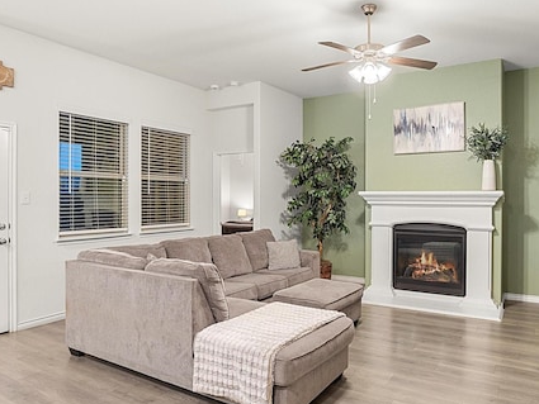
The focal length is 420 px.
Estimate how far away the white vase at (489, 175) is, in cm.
451.2
